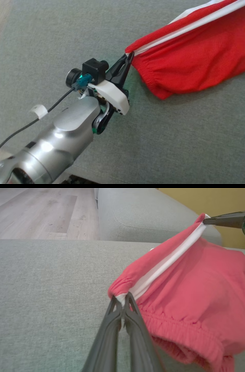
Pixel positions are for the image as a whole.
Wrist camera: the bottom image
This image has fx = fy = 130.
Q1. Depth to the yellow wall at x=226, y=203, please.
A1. 24.7 in.

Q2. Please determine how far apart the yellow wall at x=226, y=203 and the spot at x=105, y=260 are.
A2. 30.7 in.

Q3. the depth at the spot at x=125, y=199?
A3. 25.6 in.

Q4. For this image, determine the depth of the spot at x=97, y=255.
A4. 9.1 in.

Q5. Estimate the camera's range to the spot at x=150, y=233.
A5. 19.3 in.

